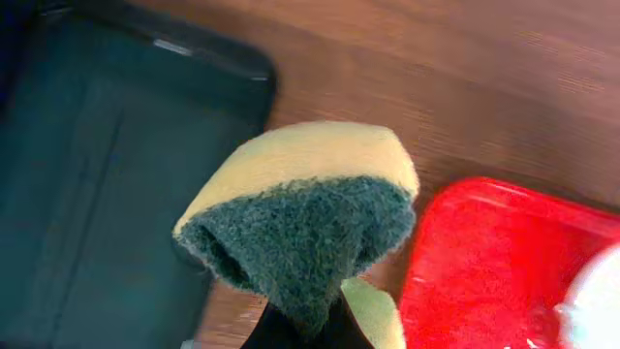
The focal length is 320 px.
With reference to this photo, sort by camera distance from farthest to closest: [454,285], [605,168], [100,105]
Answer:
[605,168] → [454,285] → [100,105]

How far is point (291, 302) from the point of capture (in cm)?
6.9

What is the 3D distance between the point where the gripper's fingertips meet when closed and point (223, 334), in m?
0.18

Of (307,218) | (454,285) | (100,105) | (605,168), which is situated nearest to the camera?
(307,218)

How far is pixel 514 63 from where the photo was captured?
0.27 m

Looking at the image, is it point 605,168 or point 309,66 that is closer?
point 309,66

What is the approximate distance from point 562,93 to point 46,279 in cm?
43.6

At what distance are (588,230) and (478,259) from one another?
0.341 ft

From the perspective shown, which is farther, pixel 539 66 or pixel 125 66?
pixel 539 66

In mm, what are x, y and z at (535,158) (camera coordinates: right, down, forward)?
(192, -15, 267)

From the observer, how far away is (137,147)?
0.758 feet

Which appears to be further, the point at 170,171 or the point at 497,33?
the point at 497,33

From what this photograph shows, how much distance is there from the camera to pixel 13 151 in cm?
22.1

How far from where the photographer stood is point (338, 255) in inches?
2.63

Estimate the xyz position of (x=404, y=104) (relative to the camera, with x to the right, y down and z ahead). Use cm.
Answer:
(7.6, -5.8, 25.7)

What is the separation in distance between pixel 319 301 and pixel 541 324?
28.7 centimetres

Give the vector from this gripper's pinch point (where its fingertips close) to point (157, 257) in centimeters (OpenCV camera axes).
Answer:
(-11.2, 2.6, 13.4)

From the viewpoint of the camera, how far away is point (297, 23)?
0.25 meters

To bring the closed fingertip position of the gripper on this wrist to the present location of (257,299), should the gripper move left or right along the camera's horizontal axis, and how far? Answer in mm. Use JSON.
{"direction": "left", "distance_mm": 41}

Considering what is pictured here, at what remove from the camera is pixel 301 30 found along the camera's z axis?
25.0 centimetres

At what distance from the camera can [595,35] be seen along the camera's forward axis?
278 mm

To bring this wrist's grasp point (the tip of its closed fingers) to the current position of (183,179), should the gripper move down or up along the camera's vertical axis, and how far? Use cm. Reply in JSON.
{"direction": "up", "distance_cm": 3.0}

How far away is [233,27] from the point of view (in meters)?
0.24

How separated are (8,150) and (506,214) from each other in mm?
382

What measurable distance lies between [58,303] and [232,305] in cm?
12.1

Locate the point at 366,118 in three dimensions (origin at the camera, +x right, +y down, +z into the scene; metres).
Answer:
(0.044, -0.045, 0.253)

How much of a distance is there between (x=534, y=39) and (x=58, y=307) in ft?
1.42
